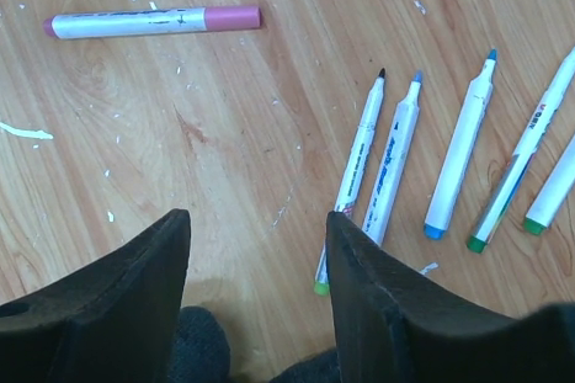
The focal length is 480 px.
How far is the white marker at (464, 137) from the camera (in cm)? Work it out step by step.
Actual size ≈ 11.2 cm
Edge pixels: (431, 238), (493, 50)
Apparent size = √((493 − 431)² + (238 − 50)²) = 198 px
Depth = focal length × actual size ÷ apparent size = 480 × 11.2 ÷ 198 = 27.2 cm
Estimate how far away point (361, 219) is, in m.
0.282
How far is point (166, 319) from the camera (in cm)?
11.8
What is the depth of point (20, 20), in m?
0.279
